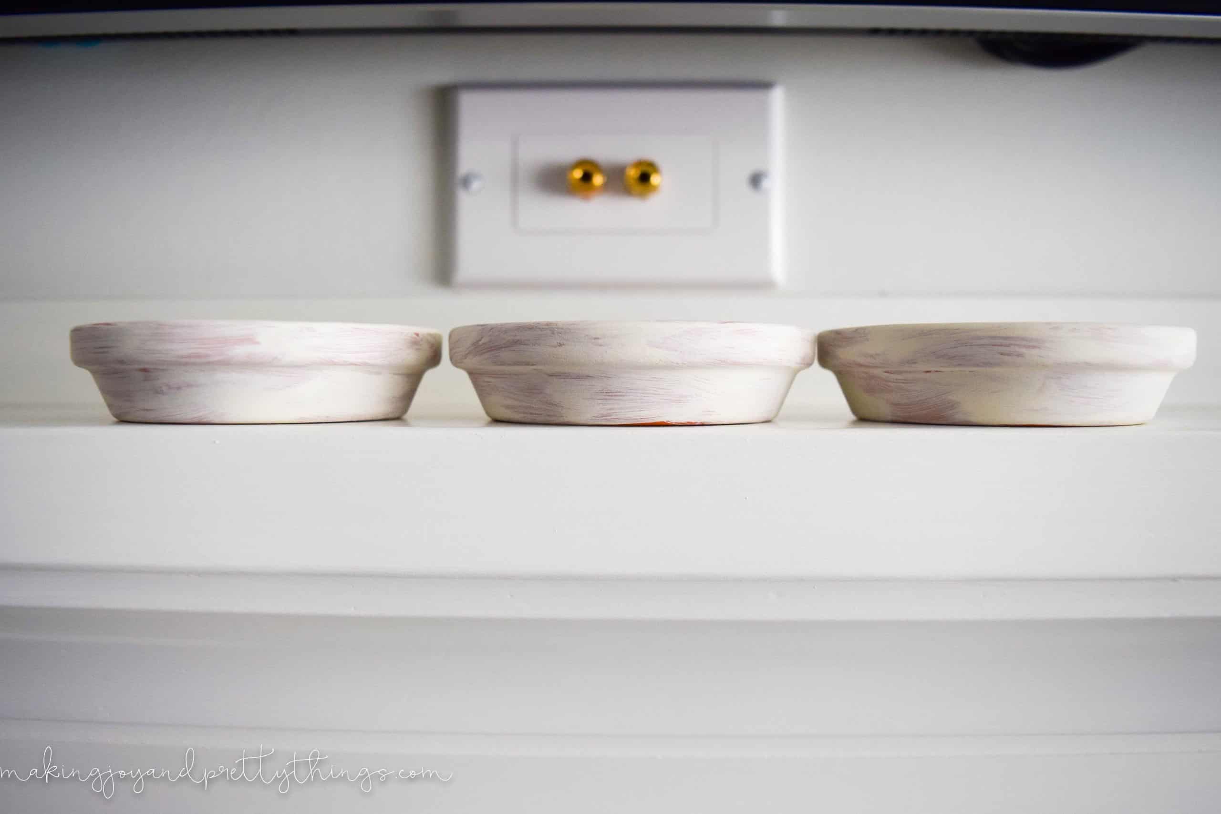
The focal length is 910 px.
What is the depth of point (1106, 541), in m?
0.211
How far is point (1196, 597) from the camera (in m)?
0.217
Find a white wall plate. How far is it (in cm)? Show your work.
Position in the image: (614, 221)
Opposite edges: (458, 187), (781, 184)
Size in pixels = sqrt((781 - 458)**2 + (187 - 184)**2) = 323 px
Real size ~ 12.0 cm
Distance = focal length * real size / size in pixels = 910 * 12.0 / 323 = 33.8 cm
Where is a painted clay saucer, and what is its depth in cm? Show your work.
Position in the image: (1005, 370)
Opposite edges: (818, 363), (1188, 366)
Size in pixels = sqrt((1188 - 818)**2 + (366 - 363)**2) = 370 px
Real size ~ 9.4 cm
Distance = focal length * real size / size in pixels = 910 * 9.4 / 370 = 23.1 cm
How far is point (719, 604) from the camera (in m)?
0.223
